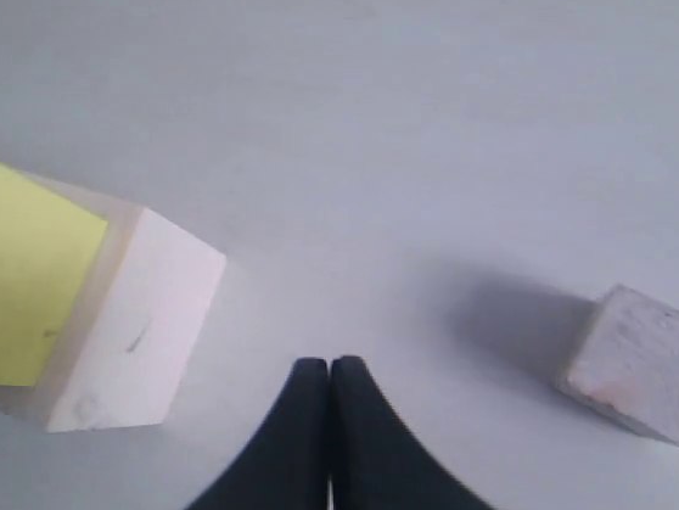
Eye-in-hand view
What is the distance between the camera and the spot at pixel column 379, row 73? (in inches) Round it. I'd say 11 inches.
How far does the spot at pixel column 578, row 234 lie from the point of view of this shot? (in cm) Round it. The depth is 25 centimetres.
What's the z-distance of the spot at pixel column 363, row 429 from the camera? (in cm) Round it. Approximately 9 centimetres.
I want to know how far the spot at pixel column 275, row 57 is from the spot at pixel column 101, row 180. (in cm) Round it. Just about 11 centimetres.
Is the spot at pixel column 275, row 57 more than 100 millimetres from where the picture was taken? yep
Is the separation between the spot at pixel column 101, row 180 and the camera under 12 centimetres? nope
